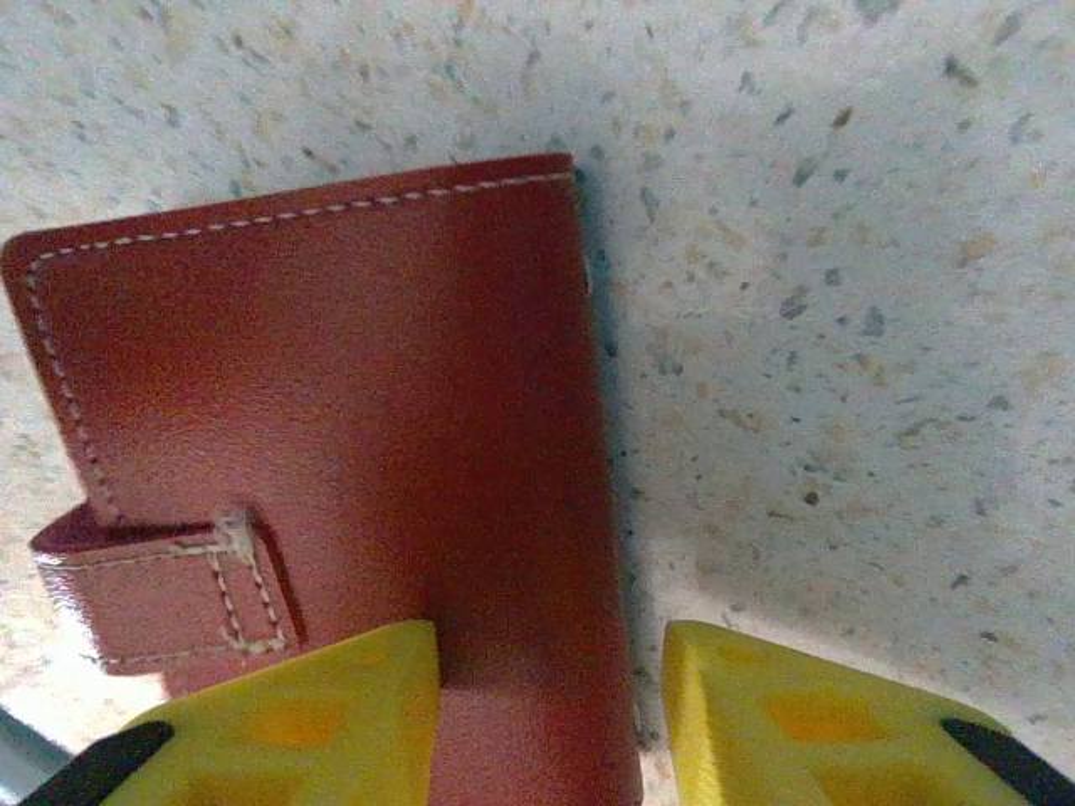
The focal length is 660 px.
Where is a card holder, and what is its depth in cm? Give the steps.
Pixel: (336, 387)
Edges: (30, 542), (608, 477)
Size in the image = sqrt((608 - 30)**2 + (542 - 477)**2) = 582 px
Real size ~ 8.1 cm
Depth = focal length * real size / size in the image = 660 * 8.1 / 582 = 9.2 cm
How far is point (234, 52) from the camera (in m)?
0.105
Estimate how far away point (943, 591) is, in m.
0.090
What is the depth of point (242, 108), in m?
0.108
